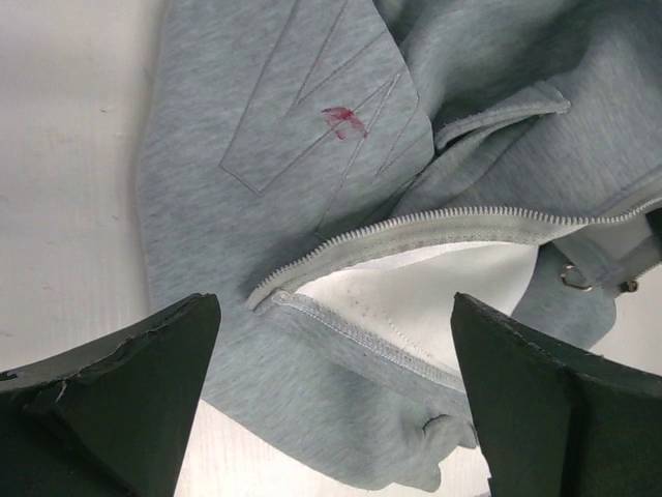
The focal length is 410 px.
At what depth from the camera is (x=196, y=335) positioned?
0.13 m

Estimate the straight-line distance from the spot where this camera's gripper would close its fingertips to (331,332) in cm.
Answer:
8.3

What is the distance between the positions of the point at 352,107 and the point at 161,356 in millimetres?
142

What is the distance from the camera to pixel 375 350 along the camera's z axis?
0.23 m

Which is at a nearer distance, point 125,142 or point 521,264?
point 125,142

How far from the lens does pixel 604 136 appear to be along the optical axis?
0.20 meters

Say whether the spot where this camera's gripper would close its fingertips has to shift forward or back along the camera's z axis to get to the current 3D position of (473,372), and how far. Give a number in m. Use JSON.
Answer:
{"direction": "back", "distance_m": 0.026}

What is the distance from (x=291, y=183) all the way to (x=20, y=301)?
0.15 metres

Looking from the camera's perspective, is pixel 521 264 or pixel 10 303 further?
pixel 521 264

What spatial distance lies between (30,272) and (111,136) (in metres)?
0.08

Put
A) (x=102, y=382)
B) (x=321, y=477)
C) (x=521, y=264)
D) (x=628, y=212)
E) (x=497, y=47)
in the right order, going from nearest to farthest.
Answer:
(x=102, y=382)
(x=628, y=212)
(x=497, y=47)
(x=521, y=264)
(x=321, y=477)

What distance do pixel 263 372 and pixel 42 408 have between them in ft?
0.61

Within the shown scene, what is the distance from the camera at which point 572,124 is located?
203mm

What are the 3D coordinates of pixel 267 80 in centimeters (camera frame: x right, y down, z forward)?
(-3.0, -8.0, 18.8)

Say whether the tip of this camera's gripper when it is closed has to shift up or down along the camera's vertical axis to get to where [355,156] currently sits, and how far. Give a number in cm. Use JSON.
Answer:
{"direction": "up", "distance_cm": 6.6}

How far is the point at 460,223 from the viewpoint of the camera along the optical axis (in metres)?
0.20

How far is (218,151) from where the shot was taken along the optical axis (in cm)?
19.3

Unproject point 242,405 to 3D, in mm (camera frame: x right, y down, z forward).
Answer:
(-54, 92, 243)

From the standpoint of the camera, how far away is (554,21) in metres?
0.23

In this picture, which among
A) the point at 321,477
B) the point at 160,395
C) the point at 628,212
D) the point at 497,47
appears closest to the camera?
the point at 160,395

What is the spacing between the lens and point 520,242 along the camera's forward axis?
202 millimetres

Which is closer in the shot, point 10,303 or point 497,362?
point 497,362

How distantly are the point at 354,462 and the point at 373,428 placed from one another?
0.03 m

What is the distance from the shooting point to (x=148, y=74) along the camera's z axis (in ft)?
0.68

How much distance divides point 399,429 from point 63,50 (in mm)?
290

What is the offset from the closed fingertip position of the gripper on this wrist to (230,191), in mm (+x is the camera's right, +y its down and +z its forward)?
(-49, -48, 47)

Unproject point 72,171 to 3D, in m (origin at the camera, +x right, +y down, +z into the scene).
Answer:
(-0.130, -0.041, 0.202)
